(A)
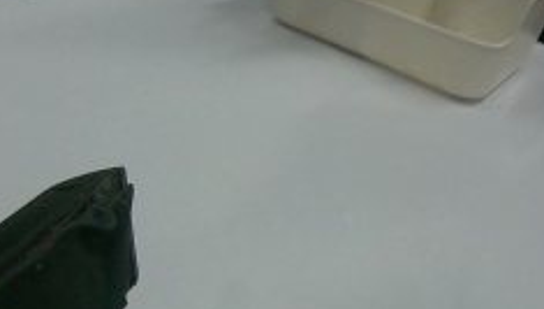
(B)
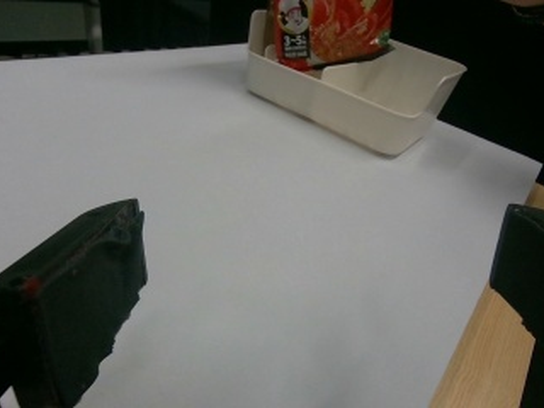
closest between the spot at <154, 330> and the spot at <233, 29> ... The spot at <154, 330>
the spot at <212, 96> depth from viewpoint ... 43.6cm
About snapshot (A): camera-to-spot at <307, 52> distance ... 43.0cm
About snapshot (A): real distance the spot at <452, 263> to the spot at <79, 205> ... 20.9cm
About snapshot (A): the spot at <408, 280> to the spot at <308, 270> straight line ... 4.8cm
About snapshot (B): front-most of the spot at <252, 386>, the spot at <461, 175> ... The spot at <252, 386>
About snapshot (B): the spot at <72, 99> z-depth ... 36.3cm
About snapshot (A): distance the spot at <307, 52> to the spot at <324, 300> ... 25.9cm
